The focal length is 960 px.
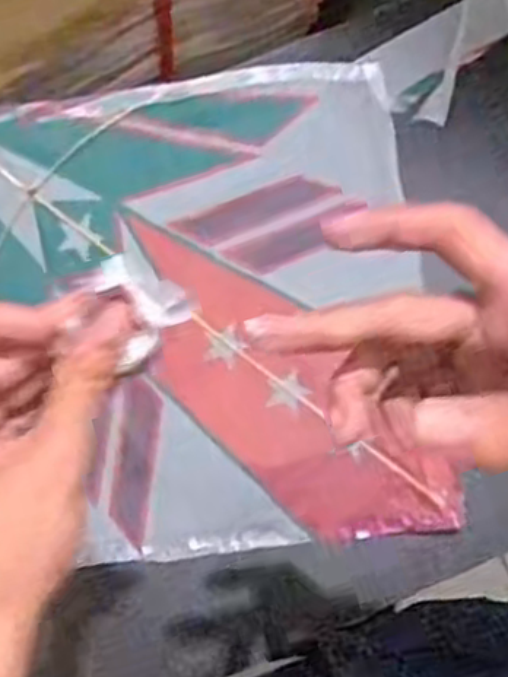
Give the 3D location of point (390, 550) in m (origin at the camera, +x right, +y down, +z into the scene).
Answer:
(0.090, 0.141, 0.636)

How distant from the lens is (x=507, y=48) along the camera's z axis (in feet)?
2.372

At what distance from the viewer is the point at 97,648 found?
614 millimetres

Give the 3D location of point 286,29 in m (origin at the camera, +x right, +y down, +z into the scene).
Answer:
(0.032, -0.309, 0.981)

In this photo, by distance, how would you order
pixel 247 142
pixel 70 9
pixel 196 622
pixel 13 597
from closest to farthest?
1. pixel 13 597
2. pixel 196 622
3. pixel 247 142
4. pixel 70 9

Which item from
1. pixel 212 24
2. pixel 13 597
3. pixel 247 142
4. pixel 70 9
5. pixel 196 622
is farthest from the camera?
pixel 212 24

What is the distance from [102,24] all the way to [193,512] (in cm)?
48.0

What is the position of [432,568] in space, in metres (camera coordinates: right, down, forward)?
(0.117, 0.151, 0.631)

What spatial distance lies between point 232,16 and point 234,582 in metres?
0.570

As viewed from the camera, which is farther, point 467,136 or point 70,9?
point 70,9

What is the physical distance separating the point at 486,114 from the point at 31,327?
1.604 feet

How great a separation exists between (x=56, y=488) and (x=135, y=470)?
0.332 metres

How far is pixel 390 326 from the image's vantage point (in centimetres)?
31.6

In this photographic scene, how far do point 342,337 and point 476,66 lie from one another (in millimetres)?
471

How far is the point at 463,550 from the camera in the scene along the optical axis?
62.8 cm

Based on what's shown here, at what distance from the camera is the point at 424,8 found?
0.936 meters

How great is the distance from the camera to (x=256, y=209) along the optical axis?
0.692 metres

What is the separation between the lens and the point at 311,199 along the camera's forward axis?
0.685 m

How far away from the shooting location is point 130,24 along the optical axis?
904 mm

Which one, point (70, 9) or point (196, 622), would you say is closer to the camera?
point (196, 622)

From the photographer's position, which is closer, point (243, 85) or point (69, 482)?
point (69, 482)

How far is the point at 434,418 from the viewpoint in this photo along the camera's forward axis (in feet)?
0.873
